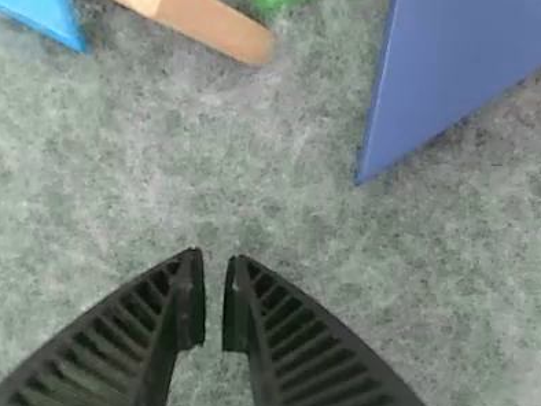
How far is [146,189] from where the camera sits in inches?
5.23

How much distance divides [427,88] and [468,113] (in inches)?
0.40

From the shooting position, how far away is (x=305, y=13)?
13.9 cm

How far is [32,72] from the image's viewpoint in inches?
5.11

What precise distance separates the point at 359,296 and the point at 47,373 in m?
0.071

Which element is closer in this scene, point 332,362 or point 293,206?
point 332,362

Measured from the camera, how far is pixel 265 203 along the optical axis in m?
0.137

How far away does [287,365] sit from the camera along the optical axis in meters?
0.099

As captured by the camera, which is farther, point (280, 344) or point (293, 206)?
point (293, 206)

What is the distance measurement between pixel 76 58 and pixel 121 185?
0.096ft

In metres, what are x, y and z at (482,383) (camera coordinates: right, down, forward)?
(0.047, 0.040, 0.143)

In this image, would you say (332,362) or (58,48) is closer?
(332,362)

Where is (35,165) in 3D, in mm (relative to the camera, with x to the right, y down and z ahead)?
(-50, -8, 129)

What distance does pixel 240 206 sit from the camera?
13.6cm

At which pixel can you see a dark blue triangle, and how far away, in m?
(457, 56), 0.135 m

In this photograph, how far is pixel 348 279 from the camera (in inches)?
5.46

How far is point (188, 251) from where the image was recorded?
0.123 m
